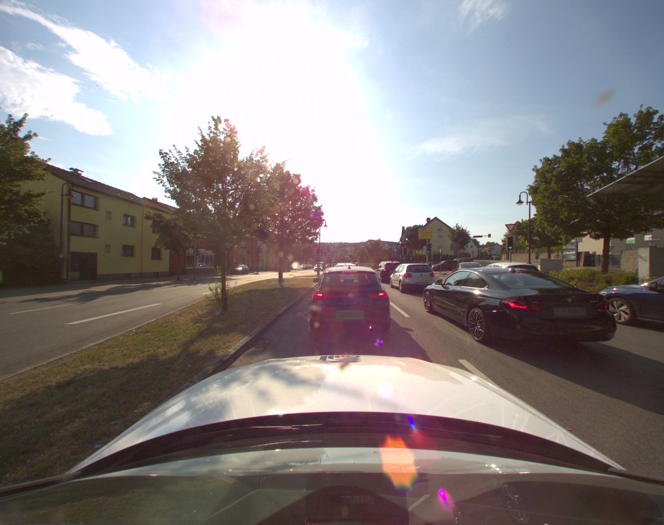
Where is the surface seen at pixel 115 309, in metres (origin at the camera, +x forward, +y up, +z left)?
(8.67, -1.66, 7.71)

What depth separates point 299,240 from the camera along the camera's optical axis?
653 inches

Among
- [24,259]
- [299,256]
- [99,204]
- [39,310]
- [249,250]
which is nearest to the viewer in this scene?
[39,310]

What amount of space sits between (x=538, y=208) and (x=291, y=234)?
570 inches

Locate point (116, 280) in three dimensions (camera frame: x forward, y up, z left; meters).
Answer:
(21.05, -1.66, 18.68)

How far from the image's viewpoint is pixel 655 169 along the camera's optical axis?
8744 millimetres

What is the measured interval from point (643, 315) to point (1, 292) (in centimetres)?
2580

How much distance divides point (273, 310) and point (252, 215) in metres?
2.84

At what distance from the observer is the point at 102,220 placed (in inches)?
791

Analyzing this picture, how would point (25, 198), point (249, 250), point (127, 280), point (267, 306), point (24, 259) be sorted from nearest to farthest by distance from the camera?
1. point (267, 306)
2. point (25, 198)
3. point (24, 259)
4. point (127, 280)
5. point (249, 250)

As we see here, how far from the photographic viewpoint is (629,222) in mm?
13060

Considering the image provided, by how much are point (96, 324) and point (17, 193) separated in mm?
10691

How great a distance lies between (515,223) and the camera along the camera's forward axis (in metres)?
21.7

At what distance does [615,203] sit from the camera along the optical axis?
12.9 metres

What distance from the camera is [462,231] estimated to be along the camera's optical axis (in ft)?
184

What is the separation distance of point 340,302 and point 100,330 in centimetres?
576

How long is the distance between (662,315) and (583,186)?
13.7 m

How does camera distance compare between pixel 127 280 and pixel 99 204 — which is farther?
pixel 127 280

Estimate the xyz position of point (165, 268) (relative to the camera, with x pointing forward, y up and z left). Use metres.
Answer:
(27.65, -0.79, 19.01)

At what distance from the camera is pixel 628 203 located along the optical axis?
11638 millimetres

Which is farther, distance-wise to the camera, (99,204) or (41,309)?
(99,204)

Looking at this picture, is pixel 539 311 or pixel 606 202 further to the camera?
pixel 606 202

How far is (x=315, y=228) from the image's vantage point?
703 inches
